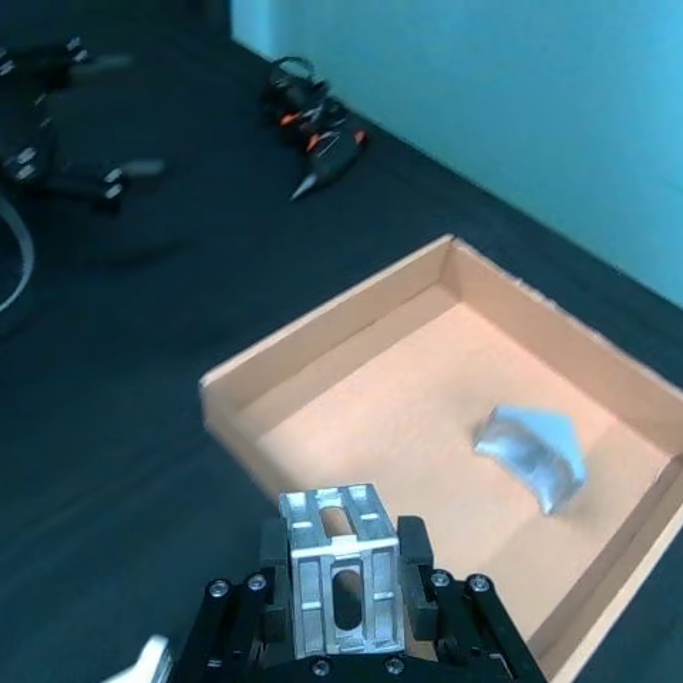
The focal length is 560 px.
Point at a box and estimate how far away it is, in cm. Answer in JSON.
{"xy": [373, 390], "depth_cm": 33.4}
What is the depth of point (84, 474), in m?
0.285
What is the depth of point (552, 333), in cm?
34.8
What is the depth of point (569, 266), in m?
0.433
